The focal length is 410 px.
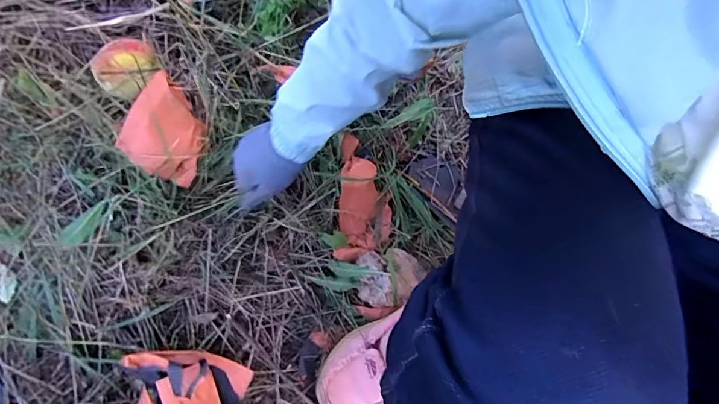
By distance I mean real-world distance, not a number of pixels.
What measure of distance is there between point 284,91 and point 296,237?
239mm

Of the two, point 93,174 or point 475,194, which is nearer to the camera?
point 475,194

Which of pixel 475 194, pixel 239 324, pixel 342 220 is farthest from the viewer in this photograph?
pixel 342 220

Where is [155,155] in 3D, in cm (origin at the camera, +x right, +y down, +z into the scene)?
(-25.5, -5.8, 51.6)

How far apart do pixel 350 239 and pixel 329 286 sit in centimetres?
7.7

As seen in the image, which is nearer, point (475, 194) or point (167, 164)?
point (475, 194)

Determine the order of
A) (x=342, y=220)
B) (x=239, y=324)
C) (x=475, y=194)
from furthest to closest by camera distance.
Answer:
1. (x=342, y=220)
2. (x=239, y=324)
3. (x=475, y=194)

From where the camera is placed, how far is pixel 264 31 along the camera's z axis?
596 mm

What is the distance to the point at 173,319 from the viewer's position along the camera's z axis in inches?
22.75

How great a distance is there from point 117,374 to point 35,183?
293 mm

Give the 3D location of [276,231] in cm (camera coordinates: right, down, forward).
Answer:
(-12.2, 4.4, 60.5)

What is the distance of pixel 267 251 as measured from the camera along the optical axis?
1.921 ft

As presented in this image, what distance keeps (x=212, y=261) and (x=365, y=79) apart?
0.340 meters

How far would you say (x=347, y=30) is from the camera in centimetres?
33.8

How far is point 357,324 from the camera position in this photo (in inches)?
23.50

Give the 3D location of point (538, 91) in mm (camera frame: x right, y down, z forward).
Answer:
(122, -75, 280)

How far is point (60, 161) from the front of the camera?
55.8 centimetres

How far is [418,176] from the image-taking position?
0.664 m

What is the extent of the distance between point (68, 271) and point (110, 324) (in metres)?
0.090

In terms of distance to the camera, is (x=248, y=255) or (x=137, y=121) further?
(x=248, y=255)

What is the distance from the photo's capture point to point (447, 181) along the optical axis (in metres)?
0.668

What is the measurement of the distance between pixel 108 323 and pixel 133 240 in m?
0.116

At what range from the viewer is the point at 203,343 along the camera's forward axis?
1.794 ft
